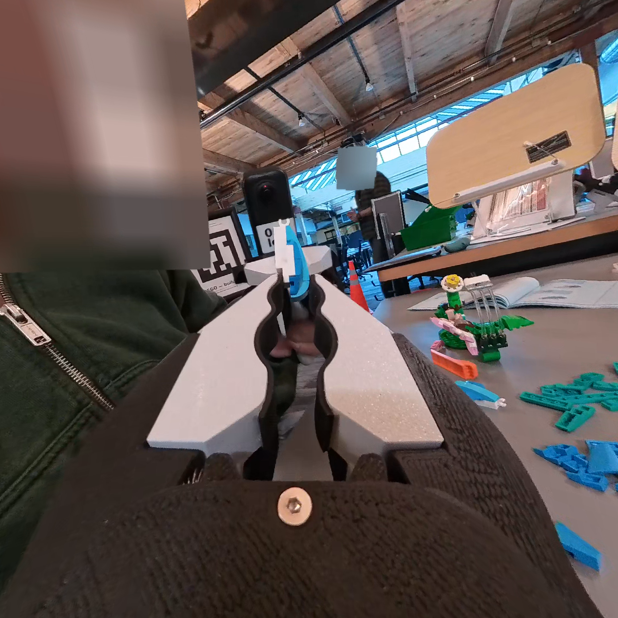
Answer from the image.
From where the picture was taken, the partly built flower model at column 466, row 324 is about 13 inches away.
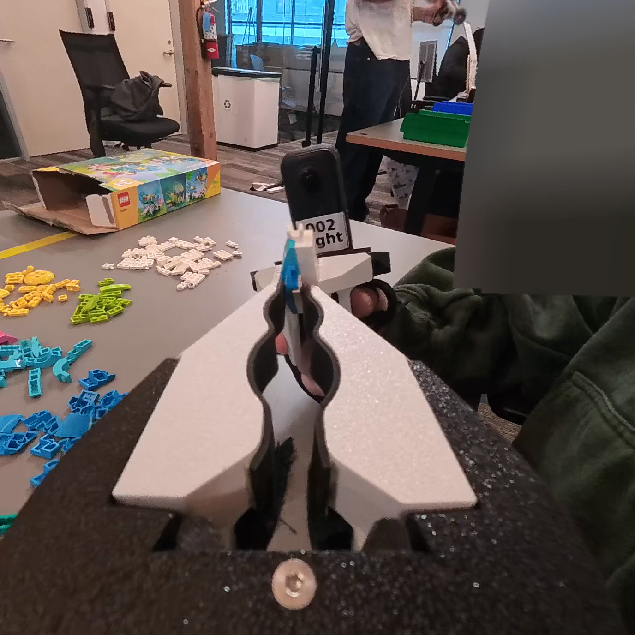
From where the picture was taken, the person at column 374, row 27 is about 70 inches away.
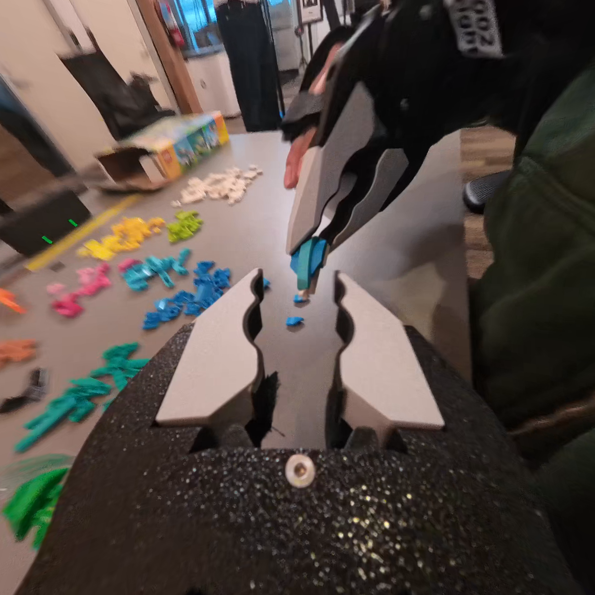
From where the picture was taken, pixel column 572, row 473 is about 3 inches away.
